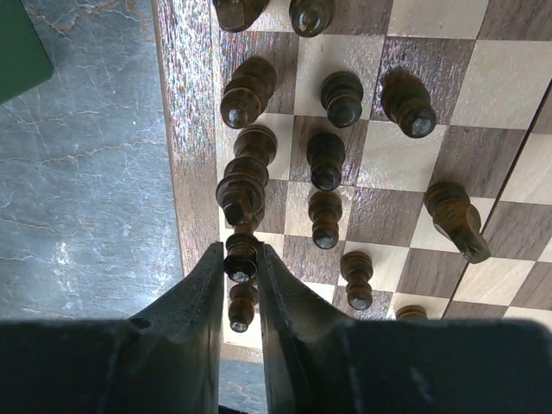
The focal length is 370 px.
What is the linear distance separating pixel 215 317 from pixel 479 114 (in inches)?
4.79

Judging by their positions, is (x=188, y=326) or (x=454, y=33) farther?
(x=454, y=33)

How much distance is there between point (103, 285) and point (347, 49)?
22.4 cm

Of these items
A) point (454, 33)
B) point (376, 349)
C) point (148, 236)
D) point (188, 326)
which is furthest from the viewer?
point (148, 236)

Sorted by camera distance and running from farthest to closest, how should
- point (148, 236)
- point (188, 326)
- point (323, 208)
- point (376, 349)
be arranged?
point (148, 236), point (323, 208), point (188, 326), point (376, 349)

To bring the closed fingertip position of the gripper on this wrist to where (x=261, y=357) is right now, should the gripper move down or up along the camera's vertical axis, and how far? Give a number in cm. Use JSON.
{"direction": "down", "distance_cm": 8.1}

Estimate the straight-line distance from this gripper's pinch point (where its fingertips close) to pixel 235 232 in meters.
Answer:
0.009

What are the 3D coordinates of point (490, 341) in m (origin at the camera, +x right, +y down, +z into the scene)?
(0.019, 0.012, 0.035)

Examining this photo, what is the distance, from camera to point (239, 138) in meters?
0.155

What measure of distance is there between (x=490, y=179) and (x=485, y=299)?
0.071m

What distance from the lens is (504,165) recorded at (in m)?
0.155

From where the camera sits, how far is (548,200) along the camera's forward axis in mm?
162

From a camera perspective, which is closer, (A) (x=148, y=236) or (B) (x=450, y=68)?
(B) (x=450, y=68)

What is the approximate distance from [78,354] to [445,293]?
0.198 meters

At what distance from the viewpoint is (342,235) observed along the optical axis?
0.182m

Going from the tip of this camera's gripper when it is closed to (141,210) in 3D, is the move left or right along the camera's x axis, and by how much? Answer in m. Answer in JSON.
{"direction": "left", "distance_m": 0.067}

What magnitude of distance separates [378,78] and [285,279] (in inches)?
3.34

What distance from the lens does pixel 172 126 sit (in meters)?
0.159

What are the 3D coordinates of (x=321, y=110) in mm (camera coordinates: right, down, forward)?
(18, -38, 149)

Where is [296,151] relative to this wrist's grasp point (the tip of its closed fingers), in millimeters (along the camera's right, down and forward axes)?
(23, -42, 11)

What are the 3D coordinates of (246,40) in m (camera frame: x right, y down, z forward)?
(-0.011, -0.062, 0.137)

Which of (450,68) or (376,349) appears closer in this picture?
(376,349)

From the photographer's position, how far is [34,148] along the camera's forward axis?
0.655 feet

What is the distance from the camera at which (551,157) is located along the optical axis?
152mm

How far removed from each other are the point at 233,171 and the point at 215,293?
0.046m

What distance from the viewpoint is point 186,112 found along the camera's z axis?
0.155m

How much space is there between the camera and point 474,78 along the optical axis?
0.138m
